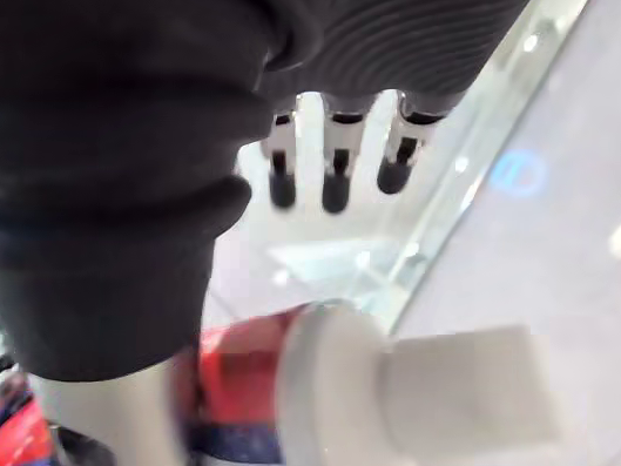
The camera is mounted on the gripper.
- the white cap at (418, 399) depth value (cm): 10.0
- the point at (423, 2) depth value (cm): 6.9
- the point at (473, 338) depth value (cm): 10.4
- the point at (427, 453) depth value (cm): 9.6
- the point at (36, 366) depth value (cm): 8.1
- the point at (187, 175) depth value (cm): 5.8
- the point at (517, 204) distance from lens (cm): 42.8
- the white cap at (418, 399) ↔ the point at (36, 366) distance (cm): 9.6
